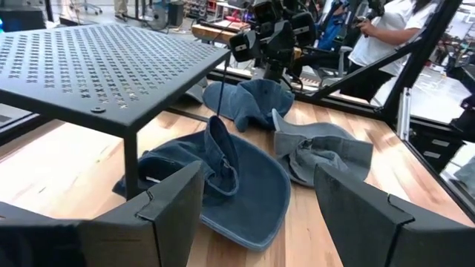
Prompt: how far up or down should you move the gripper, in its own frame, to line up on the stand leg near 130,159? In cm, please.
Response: You'd move 3 centimetres down.

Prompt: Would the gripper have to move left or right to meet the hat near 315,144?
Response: Right, I think.

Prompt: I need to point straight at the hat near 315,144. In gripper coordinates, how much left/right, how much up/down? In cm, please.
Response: Move the gripper 14 centimetres right and 13 centimetres down.

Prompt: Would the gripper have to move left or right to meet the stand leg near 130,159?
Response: Left, I think.

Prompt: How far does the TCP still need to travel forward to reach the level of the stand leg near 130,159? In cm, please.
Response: 8 centimetres along the approach axis.

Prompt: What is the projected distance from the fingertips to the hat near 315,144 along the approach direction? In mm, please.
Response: That'd be 350 millimetres.

